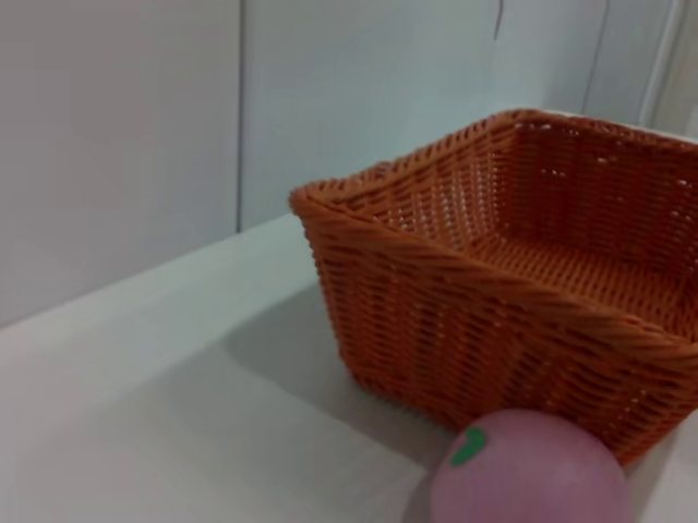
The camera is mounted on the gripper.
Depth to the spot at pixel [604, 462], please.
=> ~29.5 centimeters
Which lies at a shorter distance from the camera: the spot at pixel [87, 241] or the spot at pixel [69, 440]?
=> the spot at pixel [69, 440]
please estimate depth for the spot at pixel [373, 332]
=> ~37.0 centimeters
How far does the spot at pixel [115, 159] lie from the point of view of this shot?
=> ~46.6 centimeters
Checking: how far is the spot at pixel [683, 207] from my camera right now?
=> ~55.4 centimeters
